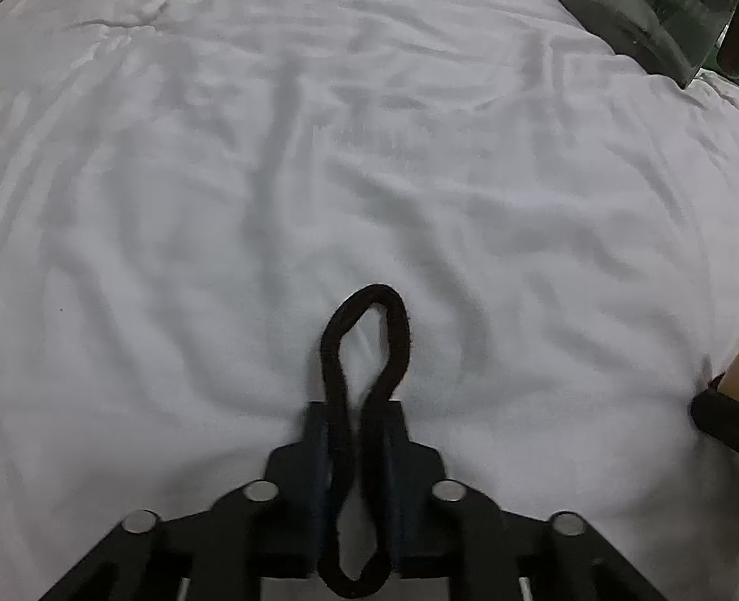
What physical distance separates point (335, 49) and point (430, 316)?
0.149 metres

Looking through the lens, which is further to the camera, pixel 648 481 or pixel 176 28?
pixel 176 28

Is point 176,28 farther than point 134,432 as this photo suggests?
Yes

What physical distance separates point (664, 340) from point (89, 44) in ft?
1.242

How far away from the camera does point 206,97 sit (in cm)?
16.1

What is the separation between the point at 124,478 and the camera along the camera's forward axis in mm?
98

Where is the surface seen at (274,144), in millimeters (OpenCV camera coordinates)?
(-38, -64, 151)

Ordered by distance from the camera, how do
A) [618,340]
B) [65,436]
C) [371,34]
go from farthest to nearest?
[371,34] > [618,340] > [65,436]

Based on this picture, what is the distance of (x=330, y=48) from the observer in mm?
177

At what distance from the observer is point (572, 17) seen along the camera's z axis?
22.1 cm

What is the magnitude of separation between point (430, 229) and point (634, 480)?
118 mm

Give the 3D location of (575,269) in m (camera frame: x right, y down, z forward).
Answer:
(0.077, -0.012, 0.135)

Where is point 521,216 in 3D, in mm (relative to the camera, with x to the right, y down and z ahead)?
(58, -32, 142)

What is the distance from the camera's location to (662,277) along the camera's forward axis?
0.442 feet

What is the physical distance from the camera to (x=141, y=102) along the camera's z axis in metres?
0.160

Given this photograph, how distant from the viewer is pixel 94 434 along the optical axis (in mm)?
101

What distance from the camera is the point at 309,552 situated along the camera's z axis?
0.063 m

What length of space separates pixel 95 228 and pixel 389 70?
0.497ft

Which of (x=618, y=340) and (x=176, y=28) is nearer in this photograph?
(x=618, y=340)

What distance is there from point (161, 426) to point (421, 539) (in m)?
0.085

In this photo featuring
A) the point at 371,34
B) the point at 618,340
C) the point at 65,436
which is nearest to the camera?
the point at 65,436

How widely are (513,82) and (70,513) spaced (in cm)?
26.5

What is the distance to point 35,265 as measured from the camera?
0.122m
